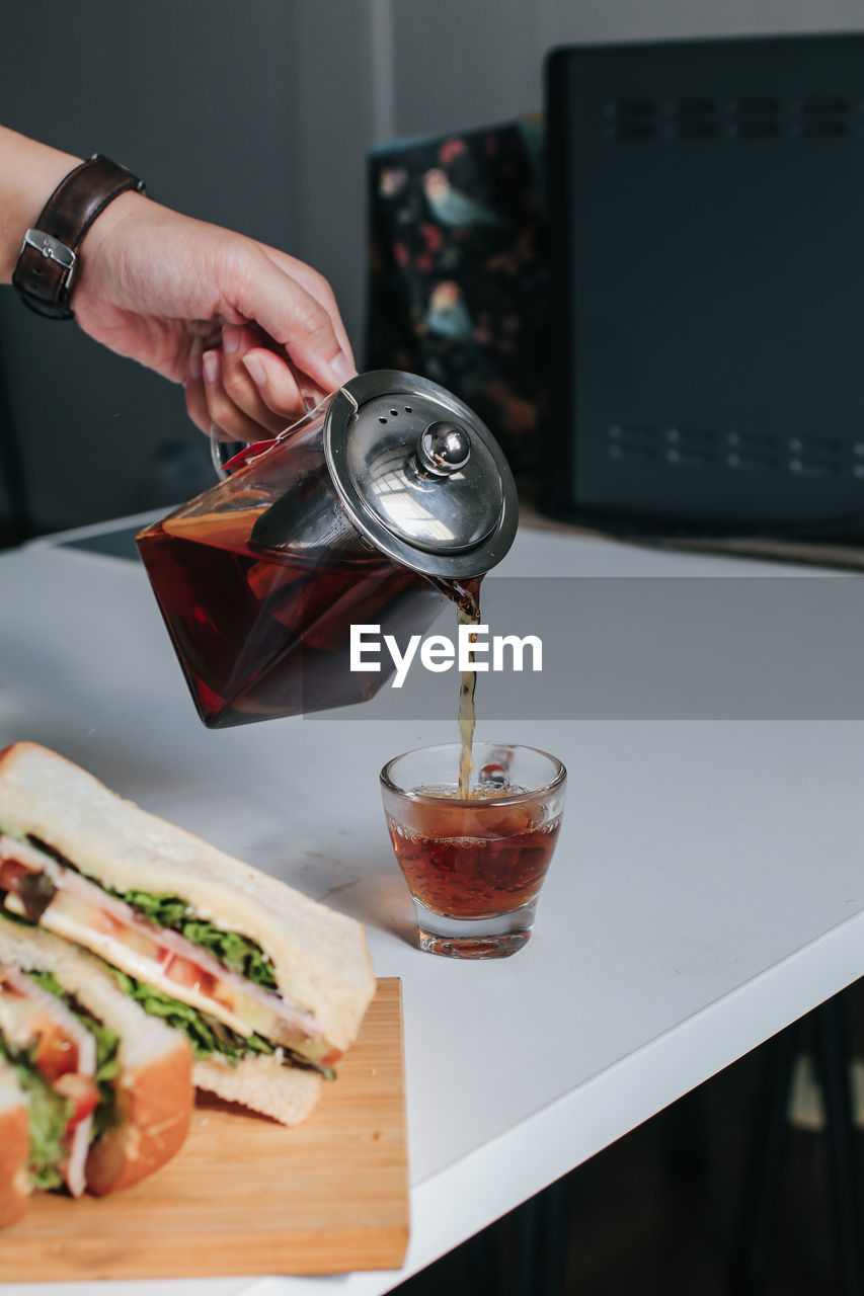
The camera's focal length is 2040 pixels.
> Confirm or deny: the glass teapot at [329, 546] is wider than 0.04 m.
Yes
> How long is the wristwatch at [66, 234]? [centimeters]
Roughly 6.9 cm
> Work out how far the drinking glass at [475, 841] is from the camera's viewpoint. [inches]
Roughly 25.1 in
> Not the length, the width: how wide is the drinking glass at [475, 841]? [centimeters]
Roughly 6.8 cm
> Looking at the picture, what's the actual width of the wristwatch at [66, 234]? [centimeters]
Roughly 2.0 cm
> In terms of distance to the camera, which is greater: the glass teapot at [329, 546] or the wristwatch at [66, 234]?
The wristwatch
